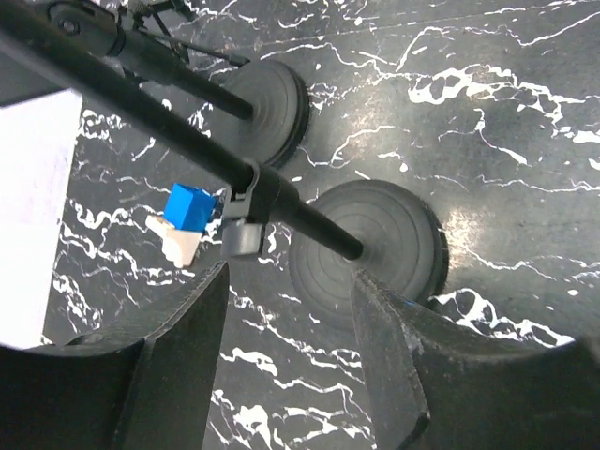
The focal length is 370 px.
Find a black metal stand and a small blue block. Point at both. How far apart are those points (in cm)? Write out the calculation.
Black metal stand: at (261, 124), depth: about 33.3 cm
Small blue block: at (190, 205), depth: about 35.8 cm
Offset in the image plane: about 10.1 cm
Depth offset = 35.8 - 33.3 = 2.5 cm
Total distance = sqrt(offset in the image plane^2 + depth offset^2) = sqrt(10.1^2 + 2.5^2) = 10.4 cm
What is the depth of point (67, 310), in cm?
52.2
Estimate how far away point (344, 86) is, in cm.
31.1
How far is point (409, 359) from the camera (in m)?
0.073
